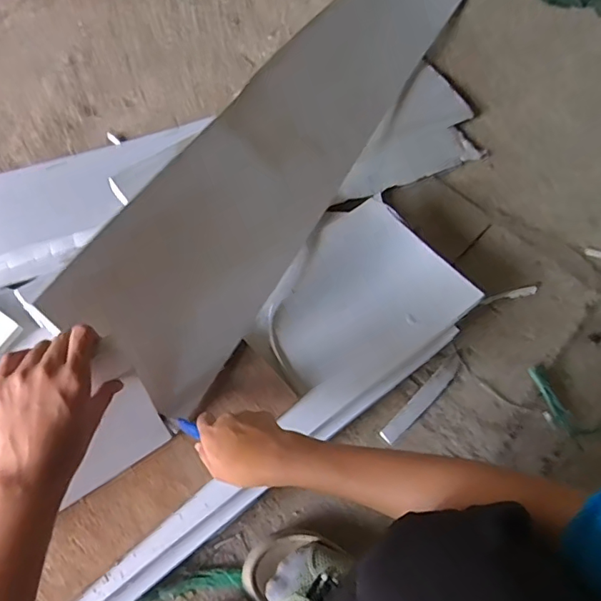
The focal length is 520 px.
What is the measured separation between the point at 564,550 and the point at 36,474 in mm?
319

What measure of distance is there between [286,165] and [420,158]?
11.19 inches

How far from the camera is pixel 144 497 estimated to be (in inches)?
21.59

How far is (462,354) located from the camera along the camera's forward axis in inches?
30.12

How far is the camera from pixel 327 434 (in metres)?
0.659

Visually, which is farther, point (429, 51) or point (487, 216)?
point (429, 51)

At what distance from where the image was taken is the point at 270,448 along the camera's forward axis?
0.412 meters

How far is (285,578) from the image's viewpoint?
55.9 cm

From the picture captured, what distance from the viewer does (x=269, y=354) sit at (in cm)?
63.5

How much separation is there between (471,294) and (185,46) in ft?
2.327

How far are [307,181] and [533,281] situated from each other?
408 millimetres

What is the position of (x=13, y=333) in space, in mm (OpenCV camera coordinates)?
(-333, 38, 574)

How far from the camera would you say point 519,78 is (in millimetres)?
1010

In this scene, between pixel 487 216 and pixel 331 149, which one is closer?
pixel 331 149

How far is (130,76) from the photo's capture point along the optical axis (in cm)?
92.9

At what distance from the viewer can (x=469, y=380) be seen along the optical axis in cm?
74.3

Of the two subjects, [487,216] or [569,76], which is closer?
[487,216]

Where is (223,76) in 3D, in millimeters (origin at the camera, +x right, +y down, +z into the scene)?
(-145, -414, 957)

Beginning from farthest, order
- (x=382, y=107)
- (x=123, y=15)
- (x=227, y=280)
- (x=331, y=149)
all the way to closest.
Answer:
(x=123, y=15), (x=382, y=107), (x=331, y=149), (x=227, y=280)

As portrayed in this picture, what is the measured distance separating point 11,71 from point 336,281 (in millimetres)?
720

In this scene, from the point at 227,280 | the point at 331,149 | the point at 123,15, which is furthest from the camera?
the point at 123,15

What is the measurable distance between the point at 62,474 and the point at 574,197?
91.3 cm

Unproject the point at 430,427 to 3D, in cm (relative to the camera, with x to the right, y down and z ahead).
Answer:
(17.2, 17.1, 70.6)
